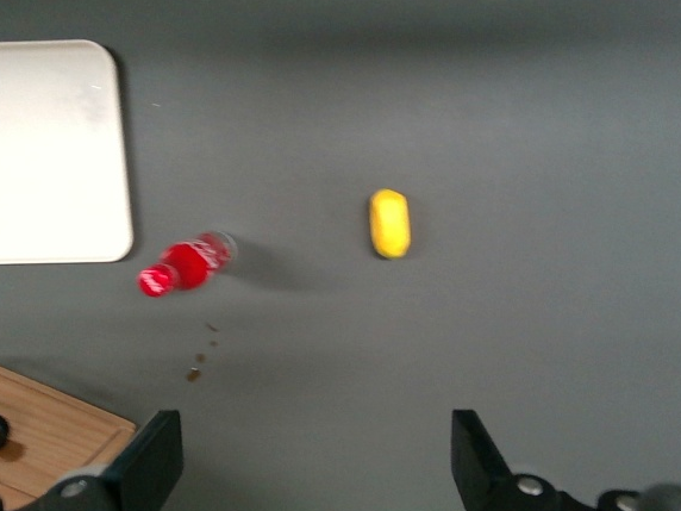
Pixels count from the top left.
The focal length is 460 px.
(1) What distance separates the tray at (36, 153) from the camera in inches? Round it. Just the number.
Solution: 23
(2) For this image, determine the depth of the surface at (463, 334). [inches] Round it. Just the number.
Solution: 24
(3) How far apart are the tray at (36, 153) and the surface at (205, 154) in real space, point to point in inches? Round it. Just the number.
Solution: 8
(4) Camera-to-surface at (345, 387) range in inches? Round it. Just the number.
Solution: 24
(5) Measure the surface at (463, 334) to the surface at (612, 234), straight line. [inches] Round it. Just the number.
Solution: 9
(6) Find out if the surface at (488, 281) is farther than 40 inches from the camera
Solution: no
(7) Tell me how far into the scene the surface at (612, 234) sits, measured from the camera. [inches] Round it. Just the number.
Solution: 23
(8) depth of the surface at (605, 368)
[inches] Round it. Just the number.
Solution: 24
